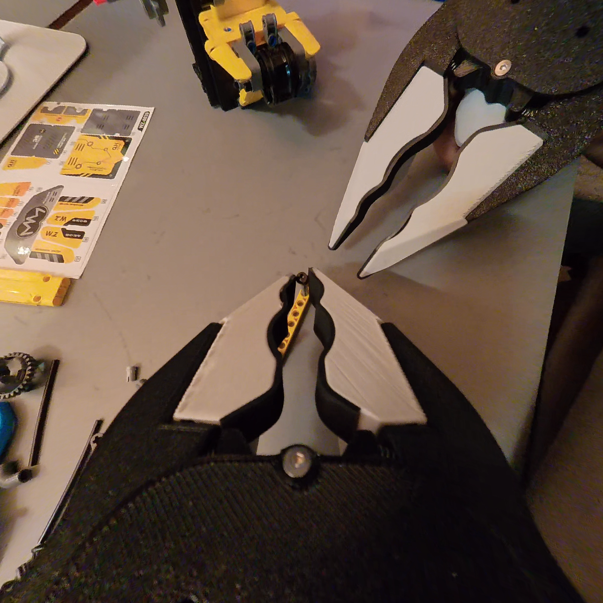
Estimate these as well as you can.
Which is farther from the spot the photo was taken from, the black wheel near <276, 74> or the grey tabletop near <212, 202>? grey tabletop
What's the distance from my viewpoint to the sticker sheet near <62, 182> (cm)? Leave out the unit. 23.2
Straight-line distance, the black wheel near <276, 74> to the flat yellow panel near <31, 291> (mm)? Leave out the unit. 236
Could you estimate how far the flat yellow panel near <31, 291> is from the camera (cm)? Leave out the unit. 19.0
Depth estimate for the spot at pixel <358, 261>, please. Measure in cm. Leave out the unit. 19.6
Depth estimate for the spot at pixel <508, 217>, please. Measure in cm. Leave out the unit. 20.2
